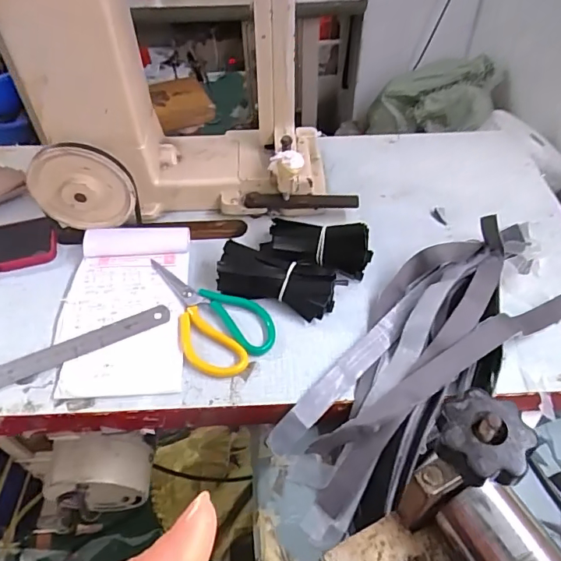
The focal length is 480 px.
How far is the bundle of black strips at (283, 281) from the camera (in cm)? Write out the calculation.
Edge pixels: (217, 263), (334, 302)
Real span across the line of sight ≈ 14.8 cm
Apparent span = √((334 - 217)² + (302 - 263)²) = 123 px
Distance from the camera = focal length × real span / apparent span = 480 × 14.8 / 123 = 57.8 cm
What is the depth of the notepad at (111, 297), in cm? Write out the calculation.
Edge pixels: (121, 227), (121, 396)
Real span across the line of sight ≈ 20.1 cm
Apparent span = 396 - 227 = 169 px
Distance from the camera = focal length × real span / apparent span = 480 × 20.1 / 169 = 57.1 cm
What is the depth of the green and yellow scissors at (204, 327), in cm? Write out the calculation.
Edge pixels: (154, 270), (272, 320)
Real span across the line of sight ≈ 15.1 cm
Apparent span = √((272 - 154)² + (320 - 270)²) = 128 px
Distance from the camera = focal length × real span / apparent span = 480 × 15.1 / 128 = 56.6 cm
